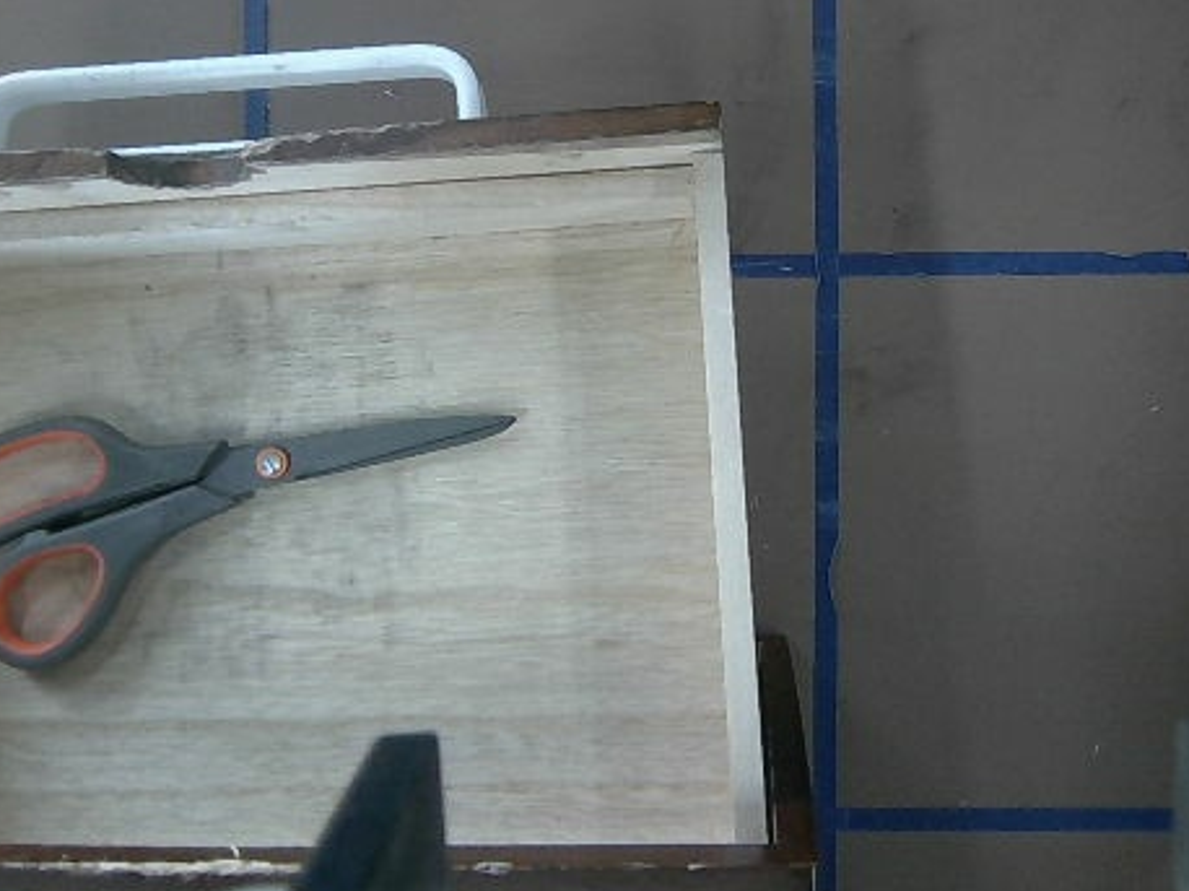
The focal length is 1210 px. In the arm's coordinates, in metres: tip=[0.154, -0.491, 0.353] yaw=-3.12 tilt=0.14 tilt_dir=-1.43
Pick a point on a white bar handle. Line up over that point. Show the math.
White bar handle: at (11, 94)
Where the gripper would land: (763, 476)
Error right in the picture ≈ -0.236 m
Error up in the picture ≈ 0.139 m
Picture right, in the arm's axes = (cos(yaw), sin(yaw)) = (cos(-3.12), sin(-3.12)) = (-1.000, -0.022)
Picture up, in the arm's axes = (-sin(yaw), cos(yaw)) = (0.022, -1.000)
Move = error right × picture right + error up × picture up = -0.236 × (-1.000, -0.022) + 0.139 × (0.022, -1.000) = (0.239, -0.134) m
New position = tip + move = (0.154, -0.491) + (0.239, -0.134) = (0.393, -0.625) m
Length of the move = √(0.239² + (-0.134)²) = 0.274 m
Lined up before the move (within 0.02 m)? 0.274 ≥ 0.02, so no
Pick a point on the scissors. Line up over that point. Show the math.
Scissors: at (68, 497)
Where the gripper would land: (763, 476)
Error right in the picture ≈ -0.227 m
Error up in the picture ≈ 0.010 m
Picture right, in the arm's axes = (cos(yaw), sin(yaw)) = (cos(-3.12), sin(-3.12)) = (-1.000, -0.022)
Picture up, in the arm's axes = (-sin(yaw), cos(yaw)) = (0.022, -1.000)
Move = error right × picture right + error up × picture up = -0.227 × (-1.000, -0.022) + 0.010 × (0.022, -1.000) = (0.227, -0.005) m
New position = tip + move = (0.154, -0.491) + (0.227, -0.005) = (0.381, -0.496) m
Length of the move = √(0.227² + (-0.005)²) = 0.227 m
Lined up before the move (within 0.02 m)? 0.227 ≥ 0.02, so no
